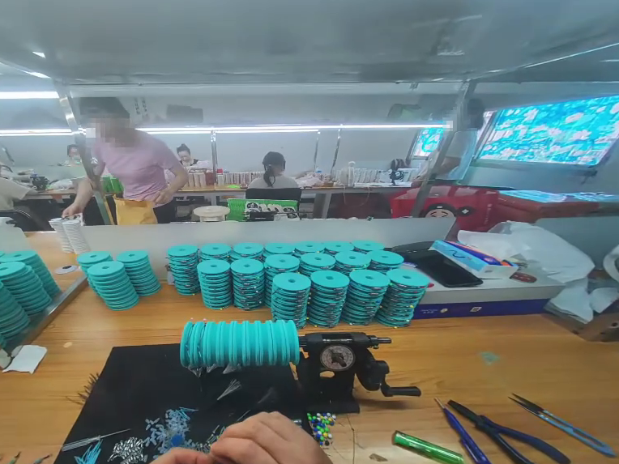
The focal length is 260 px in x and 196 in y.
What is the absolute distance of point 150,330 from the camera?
50.0cm

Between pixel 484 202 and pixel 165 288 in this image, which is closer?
pixel 165 288

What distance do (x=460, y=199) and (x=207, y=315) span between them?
1236 millimetres

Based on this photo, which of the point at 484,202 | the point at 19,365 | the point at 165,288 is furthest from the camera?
the point at 484,202

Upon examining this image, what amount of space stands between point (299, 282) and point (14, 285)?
2.139 feet

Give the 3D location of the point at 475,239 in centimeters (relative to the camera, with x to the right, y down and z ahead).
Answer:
(41.2, 3.1, 80.5)

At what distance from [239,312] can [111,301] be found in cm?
33.4

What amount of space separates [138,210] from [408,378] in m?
0.980

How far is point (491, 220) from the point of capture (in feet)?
4.442

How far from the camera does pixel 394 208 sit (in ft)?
4.628

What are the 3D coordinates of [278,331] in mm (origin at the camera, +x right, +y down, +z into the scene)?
(-58, 257, 478)

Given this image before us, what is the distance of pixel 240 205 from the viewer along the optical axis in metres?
1.235

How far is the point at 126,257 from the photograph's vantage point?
0.572 metres

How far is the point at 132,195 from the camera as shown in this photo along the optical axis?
1199mm

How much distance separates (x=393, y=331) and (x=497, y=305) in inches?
12.42

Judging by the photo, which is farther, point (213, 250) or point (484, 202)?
point (484, 202)

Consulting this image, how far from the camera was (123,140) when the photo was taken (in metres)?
0.995

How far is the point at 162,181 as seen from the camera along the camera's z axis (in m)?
1.184

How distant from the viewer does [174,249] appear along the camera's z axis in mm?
613

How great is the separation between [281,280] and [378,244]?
34.8cm

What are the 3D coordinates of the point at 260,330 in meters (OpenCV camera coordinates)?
(-0.090, 0.251, 0.468)

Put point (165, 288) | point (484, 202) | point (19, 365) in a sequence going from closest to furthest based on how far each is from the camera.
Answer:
point (19, 365) < point (165, 288) < point (484, 202)
